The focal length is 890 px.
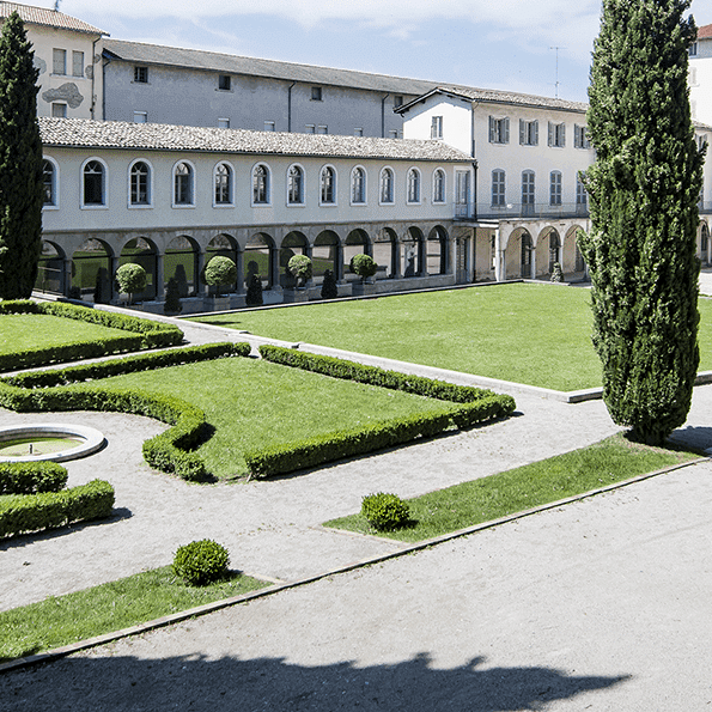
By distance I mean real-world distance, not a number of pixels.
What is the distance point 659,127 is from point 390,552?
7827mm

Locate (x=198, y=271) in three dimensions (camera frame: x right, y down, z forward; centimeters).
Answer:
(-577, -332, 3460)

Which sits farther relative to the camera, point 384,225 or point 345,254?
point 345,254

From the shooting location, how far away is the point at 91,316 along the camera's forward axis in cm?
2704

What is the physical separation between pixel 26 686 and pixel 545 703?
4.09 metres

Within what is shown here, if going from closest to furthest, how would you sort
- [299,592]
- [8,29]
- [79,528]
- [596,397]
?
[299,592]
[79,528]
[596,397]
[8,29]

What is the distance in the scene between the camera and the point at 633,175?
1357 cm

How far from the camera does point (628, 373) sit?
557 inches

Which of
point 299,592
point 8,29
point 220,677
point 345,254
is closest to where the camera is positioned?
point 220,677

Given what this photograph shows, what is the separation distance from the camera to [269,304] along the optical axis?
111ft

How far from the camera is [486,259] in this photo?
143 ft

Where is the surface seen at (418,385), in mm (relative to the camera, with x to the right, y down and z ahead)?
(1309, 553, 18345)

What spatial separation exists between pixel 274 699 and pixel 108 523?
5.37m

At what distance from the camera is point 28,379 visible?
19.3 metres

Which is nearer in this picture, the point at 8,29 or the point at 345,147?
the point at 8,29

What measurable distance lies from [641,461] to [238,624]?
7192mm

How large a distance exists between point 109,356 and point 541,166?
29216 mm

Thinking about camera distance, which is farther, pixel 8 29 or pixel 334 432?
pixel 8 29

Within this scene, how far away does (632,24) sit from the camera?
43.3 feet

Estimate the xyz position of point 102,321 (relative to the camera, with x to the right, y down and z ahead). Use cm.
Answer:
(-701, -113, 2669)

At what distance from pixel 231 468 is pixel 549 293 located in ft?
83.6

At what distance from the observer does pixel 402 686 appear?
24.6ft

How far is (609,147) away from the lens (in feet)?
45.4
